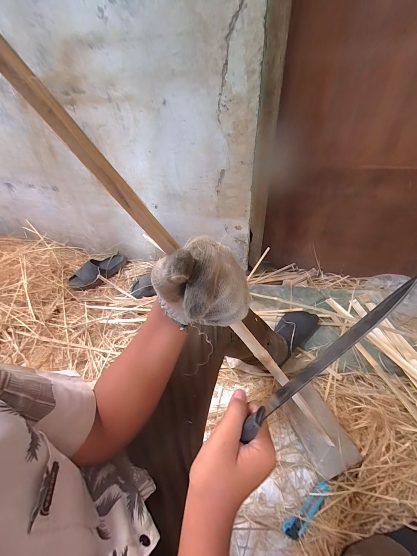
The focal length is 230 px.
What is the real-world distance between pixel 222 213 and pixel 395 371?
0.760m

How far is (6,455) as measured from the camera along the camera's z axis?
0.187 metres

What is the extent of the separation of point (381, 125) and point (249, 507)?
1.096 meters

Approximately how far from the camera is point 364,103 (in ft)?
2.233

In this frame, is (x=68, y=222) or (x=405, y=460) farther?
(x=68, y=222)

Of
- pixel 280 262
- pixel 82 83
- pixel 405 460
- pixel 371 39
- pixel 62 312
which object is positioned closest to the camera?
pixel 405 460

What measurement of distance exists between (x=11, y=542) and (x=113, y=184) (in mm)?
269

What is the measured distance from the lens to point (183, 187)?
2.864 ft

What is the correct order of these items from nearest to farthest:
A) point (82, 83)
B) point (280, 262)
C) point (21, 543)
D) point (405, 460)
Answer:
point (21, 543), point (405, 460), point (82, 83), point (280, 262)

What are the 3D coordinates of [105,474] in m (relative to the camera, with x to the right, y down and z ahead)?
(-0.130, 0.249, 0.294)

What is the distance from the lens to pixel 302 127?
73.3 centimetres

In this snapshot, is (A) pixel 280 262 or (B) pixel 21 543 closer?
(B) pixel 21 543

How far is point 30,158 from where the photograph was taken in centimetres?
92.4

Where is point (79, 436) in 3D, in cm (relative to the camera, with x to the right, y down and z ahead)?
(-15.1, 18.5, 27.2)

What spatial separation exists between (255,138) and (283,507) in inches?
38.37

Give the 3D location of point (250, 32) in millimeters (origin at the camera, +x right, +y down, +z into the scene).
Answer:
(105, -605, 573)

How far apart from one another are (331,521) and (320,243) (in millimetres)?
879

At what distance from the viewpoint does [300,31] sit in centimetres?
59.2

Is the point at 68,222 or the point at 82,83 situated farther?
the point at 68,222

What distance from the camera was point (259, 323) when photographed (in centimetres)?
59.6

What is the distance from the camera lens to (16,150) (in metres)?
0.905

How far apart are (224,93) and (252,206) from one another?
35.1 centimetres

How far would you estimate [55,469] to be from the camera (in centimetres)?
21.5
